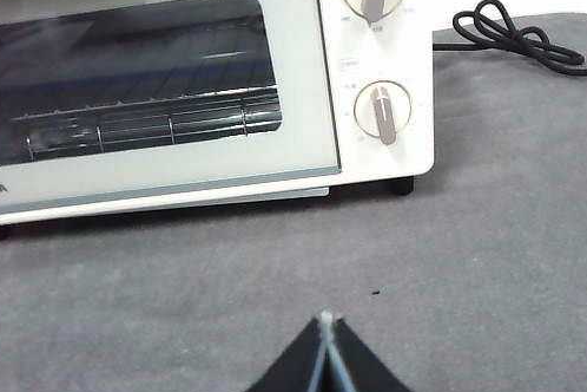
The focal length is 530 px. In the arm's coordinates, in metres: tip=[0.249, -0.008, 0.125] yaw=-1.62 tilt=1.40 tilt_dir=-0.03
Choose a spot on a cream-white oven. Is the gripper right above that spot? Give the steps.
Cream-white oven: pixel (66, 111)
Going straight down, the gripper lands: below the picture
Gap right in the picture: about -0.173 m
Gap up in the picture: about 0.237 m
Picture right, in the arm's axes = (cos(yaw), sin(yaw)) = (cos(-1.62), sin(-1.62)) = (-0.049, -0.999)
Picture up, in the arm's axes = (-sin(yaw), cos(yaw)) = (0.999, -0.049)
Move = gap right * picture right + gap up * picture up = -0.173 * (-0.049, -0.999) + 0.237 * (0.999, -0.049) = (0.245, 0.161) m
Goal = tip + move = (0.249, -0.008) + (0.245, 0.161) = (0.494, 0.153) m
Length of the move = sqrt(0.245^2 + 0.161^2) = 0.293 m
Lined up (within 0.02 m)? 0.293 >= 0.02, so no
